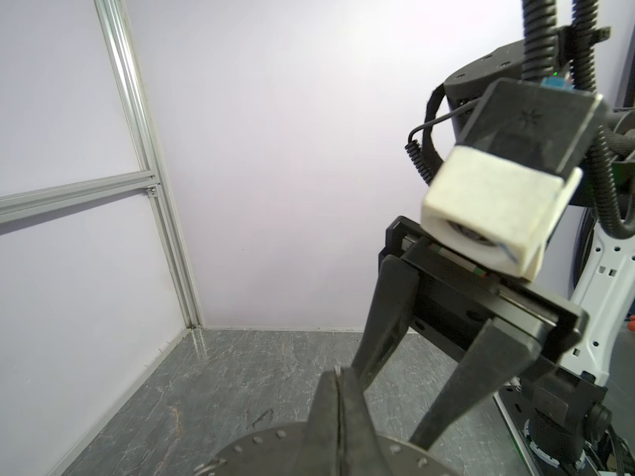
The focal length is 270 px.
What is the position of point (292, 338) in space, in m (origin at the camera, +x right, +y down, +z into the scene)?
(-0.061, 0.236, 0.682)

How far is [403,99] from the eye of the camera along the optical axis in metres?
0.55

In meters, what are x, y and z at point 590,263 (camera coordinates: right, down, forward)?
(0.354, 0.030, 0.326)

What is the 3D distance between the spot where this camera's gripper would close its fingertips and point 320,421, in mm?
25

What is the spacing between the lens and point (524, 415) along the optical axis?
426 mm

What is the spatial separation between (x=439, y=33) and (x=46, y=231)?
2.566ft

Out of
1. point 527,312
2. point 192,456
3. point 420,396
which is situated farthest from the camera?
point 420,396

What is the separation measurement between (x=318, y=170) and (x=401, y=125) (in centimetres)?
20.1

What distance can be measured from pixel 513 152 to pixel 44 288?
2.157 feet

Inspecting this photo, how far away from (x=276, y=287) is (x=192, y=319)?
277 millimetres

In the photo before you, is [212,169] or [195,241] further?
[195,241]

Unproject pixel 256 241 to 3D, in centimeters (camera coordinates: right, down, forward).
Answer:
(-15.5, 0.9, 70.8)

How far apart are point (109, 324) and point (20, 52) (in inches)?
18.17

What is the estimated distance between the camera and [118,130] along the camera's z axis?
602 millimetres

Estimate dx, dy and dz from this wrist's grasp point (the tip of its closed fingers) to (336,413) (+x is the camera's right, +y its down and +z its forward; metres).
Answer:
(0.000, -0.003, -0.021)

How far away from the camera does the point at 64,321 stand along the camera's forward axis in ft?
1.65

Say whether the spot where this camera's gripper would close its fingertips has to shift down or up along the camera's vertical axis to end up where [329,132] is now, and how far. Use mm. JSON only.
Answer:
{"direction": "up", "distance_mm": 269}

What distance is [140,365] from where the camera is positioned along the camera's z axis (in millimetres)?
641

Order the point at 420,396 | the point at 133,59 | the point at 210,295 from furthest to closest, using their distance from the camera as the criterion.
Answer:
the point at 210,295 > the point at 133,59 > the point at 420,396

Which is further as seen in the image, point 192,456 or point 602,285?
point 192,456

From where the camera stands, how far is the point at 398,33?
1.685 ft

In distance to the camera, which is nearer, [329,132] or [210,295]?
[329,132]

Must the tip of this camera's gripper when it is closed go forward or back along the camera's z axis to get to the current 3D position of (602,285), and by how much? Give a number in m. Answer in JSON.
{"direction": "forward", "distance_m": 0.215}

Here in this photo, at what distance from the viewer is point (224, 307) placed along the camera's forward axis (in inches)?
31.18

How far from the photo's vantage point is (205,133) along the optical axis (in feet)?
2.10

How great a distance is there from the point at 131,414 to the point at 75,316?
20.2cm

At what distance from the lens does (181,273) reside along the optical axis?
2.495ft
